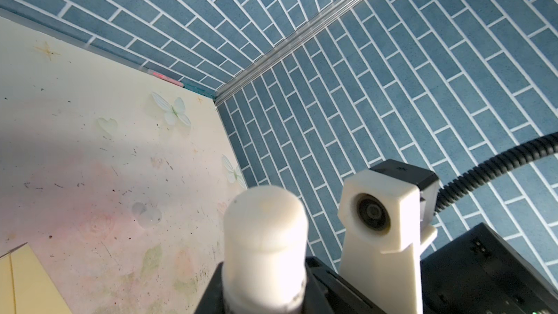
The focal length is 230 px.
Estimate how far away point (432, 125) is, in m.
0.581
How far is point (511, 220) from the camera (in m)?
0.510
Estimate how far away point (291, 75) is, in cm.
74.8
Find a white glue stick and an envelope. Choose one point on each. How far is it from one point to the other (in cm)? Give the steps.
White glue stick: pixel (265, 224), depth ≈ 5.9 cm
Envelope: pixel (8, 292), depth ≈ 22.4 cm
Difference across the image ≈ 27.2 cm
Depth difference = 22.4 − 5.9 = 16.5 cm
Straight-line distance = √(difference across the image² + depth difference²) = √(27.2² + 16.5²) = 31.8 cm
